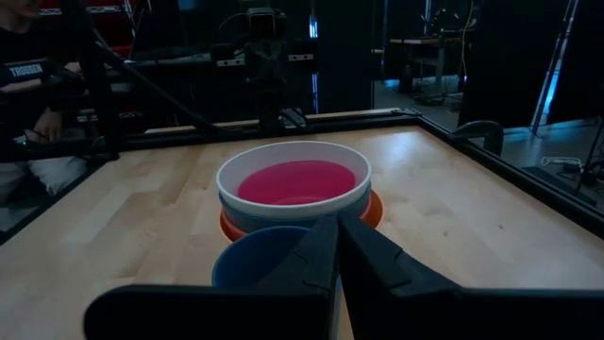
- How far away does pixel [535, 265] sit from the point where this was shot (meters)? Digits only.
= 0.306
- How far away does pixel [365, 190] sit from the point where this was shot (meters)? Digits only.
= 0.255
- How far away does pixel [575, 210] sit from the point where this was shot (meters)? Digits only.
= 0.369
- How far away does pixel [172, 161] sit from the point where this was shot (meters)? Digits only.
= 0.638
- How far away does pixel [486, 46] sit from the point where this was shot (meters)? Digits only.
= 3.110
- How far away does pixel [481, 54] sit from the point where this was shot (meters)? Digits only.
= 3.141
